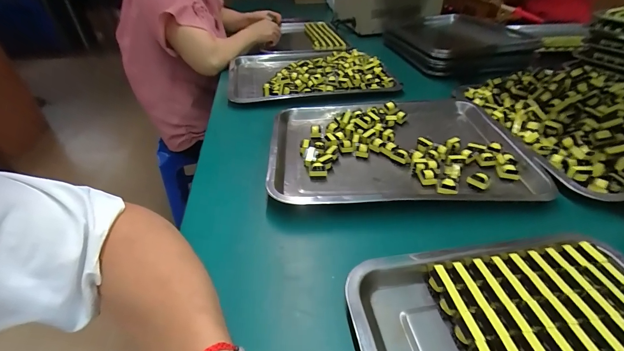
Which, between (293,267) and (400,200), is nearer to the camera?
(293,267)

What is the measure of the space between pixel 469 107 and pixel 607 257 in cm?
34.8

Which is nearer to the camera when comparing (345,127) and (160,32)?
(345,127)

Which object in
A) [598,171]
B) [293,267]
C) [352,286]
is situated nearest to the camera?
[352,286]

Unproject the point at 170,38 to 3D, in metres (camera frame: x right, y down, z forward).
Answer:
(-0.376, -0.365, 0.813)

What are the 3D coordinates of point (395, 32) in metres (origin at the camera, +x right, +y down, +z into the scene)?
(0.251, -0.430, 0.921)

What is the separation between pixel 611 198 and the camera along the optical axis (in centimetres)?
38.2

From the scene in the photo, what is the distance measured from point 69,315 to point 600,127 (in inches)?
26.14

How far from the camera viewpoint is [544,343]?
24.4 cm

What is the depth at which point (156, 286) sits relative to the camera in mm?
238

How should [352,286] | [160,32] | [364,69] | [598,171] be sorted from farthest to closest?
[160,32] > [364,69] > [598,171] > [352,286]

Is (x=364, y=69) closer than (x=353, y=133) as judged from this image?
No

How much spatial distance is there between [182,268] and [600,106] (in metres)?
0.609

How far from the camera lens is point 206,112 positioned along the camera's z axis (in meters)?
0.965

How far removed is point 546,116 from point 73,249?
62.7 cm

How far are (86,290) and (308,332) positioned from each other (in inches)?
7.57

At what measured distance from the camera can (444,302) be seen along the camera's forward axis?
28.0 cm

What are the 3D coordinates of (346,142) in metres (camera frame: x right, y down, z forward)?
(0.056, -0.054, 0.497)

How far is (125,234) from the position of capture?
0.261 m

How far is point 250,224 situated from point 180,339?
0.177 metres

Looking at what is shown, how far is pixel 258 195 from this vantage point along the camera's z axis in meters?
0.426

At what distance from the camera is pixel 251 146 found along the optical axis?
56.0cm

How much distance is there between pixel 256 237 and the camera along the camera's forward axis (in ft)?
1.192
